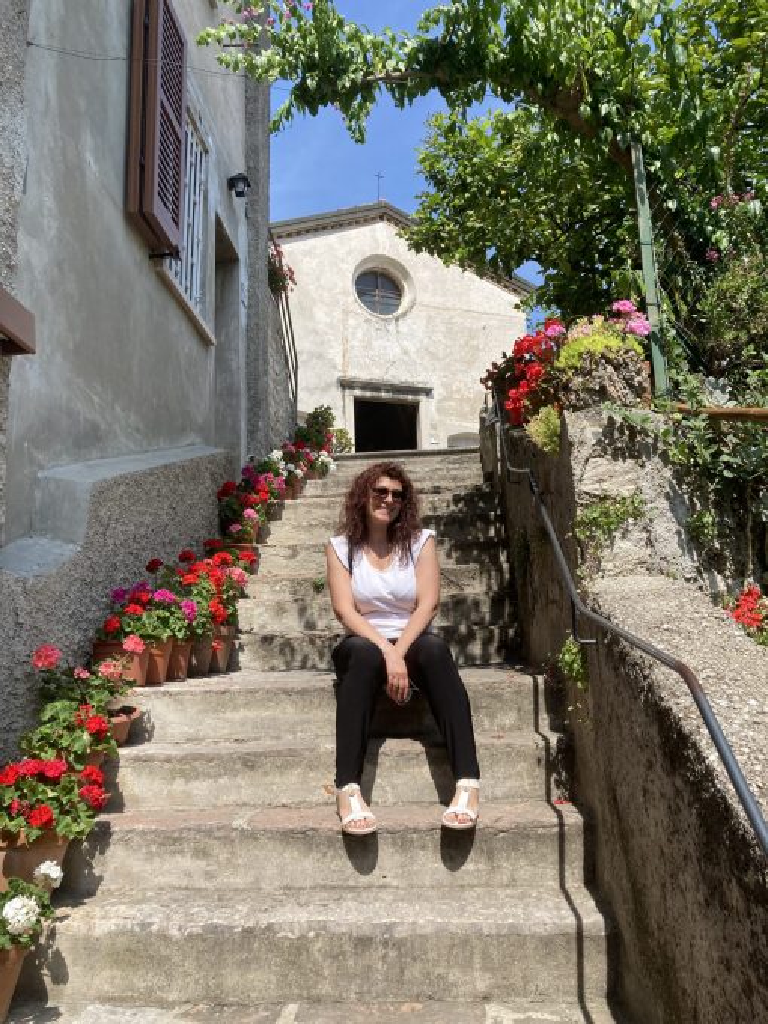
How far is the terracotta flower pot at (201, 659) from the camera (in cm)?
377.1
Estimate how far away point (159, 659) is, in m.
3.451
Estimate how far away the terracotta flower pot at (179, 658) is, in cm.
360.7
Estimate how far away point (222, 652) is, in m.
3.885
